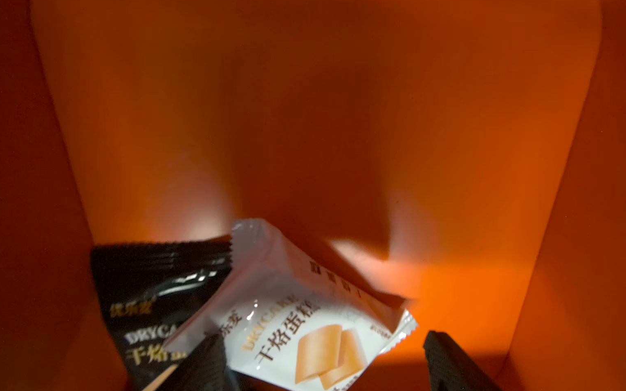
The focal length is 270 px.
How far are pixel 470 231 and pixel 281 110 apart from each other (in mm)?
90

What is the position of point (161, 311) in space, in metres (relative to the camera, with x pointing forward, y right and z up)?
(0.104, -0.055, -0.039)

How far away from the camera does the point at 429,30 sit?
0.289 feet

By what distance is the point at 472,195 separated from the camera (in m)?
0.109

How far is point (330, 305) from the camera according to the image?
0.320 feet

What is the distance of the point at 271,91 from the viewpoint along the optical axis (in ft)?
0.303

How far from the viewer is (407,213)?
4.33 inches

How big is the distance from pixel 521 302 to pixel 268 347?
0.120 metres

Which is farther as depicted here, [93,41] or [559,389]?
[559,389]

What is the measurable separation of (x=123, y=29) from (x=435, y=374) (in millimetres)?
140

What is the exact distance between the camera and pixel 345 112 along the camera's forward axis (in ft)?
0.314

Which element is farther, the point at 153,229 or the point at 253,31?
the point at 153,229

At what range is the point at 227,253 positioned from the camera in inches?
4.20

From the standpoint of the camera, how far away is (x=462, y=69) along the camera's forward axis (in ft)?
0.303

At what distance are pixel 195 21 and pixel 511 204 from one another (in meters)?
0.132

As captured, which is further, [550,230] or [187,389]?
[550,230]

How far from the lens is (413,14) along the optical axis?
0.086m

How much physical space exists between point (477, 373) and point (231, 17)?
11.8 centimetres

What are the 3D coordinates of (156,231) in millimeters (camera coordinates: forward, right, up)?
(107, -59, -13)

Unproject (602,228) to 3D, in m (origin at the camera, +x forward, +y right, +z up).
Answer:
(0.093, 0.103, -0.011)

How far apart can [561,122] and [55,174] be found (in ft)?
0.584
